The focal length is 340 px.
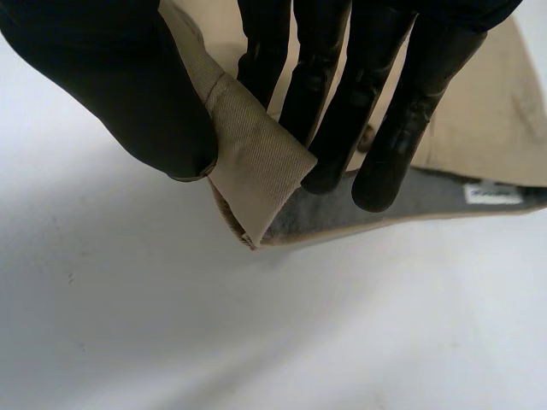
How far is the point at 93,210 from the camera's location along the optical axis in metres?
0.181

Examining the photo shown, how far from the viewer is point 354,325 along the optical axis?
0.214 metres

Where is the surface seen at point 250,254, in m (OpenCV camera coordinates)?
(-0.012, 0.031, 0.202)

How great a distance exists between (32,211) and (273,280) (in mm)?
135

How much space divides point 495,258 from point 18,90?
0.356m

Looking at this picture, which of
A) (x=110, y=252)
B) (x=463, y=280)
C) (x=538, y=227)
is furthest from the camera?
(x=538, y=227)

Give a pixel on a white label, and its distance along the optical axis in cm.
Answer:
(491, 194), 29.2 cm

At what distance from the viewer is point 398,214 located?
0.812ft

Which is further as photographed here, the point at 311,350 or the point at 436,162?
the point at 436,162

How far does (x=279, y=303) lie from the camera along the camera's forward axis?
0.198 meters

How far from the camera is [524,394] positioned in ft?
0.831

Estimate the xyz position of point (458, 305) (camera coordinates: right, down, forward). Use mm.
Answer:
(140, 77, 249)

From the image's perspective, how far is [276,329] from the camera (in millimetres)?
194

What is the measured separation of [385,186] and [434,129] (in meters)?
0.200

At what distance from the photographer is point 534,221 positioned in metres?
0.315

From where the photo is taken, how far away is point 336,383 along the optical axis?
0.660ft

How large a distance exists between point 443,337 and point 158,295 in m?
0.197

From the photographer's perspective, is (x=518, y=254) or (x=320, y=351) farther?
(x=518, y=254)
